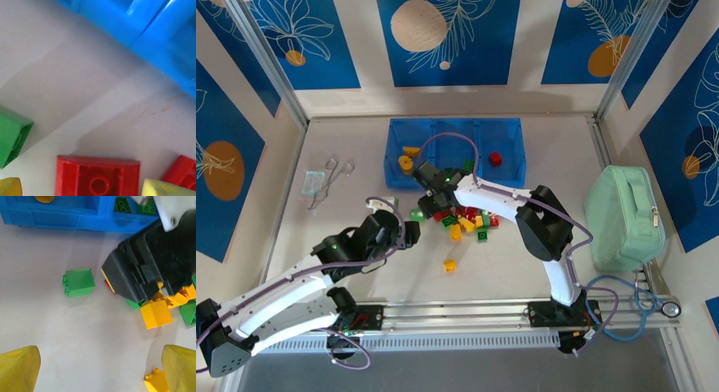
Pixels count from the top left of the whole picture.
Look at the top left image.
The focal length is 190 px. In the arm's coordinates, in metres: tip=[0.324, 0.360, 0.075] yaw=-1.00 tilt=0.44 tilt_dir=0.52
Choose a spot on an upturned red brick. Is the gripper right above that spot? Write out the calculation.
Upturned red brick: at (98, 183)
Spot straight below the gripper: (80, 165)
Gap right in the picture ≈ 0.012 m
Gap up in the picture ≈ -0.014 m
Picture right, in the arm's axes = (cos(yaw), sin(yaw)) = (cos(-1.00), sin(-1.00)) = (0.540, -0.841)
Picture up, in the arm's axes = (-sin(yaw), cos(yaw)) = (0.841, 0.540)
Move = gap right · picture right + gap up · picture up = 0.012 · (0.540, -0.841) + (-0.014) · (0.841, 0.540) = (-0.005, -0.018) m
New position = tip + move = (0.324, 0.360) + (-0.005, -0.018) = (0.319, 0.342) m
Length of the move = √((-0.005)² + (-0.018)²) = 0.019 m
Lined up (within 0.02 m)? 0.019 < 0.02, so yes
